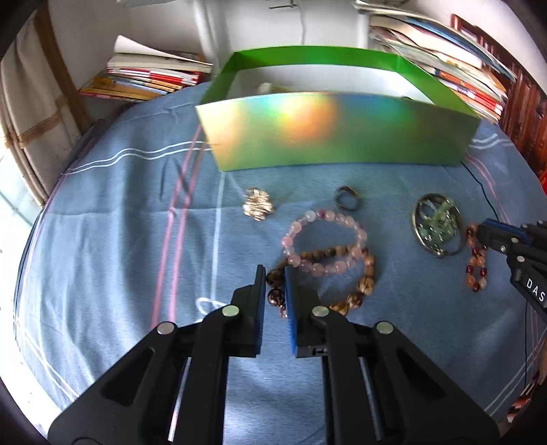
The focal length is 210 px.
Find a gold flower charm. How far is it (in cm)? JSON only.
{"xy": [257, 206], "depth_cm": 15.5}
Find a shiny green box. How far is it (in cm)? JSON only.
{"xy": [314, 127], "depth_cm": 15.1}
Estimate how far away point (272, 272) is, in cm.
12.9
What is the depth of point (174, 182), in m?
0.195
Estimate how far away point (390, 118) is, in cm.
13.7
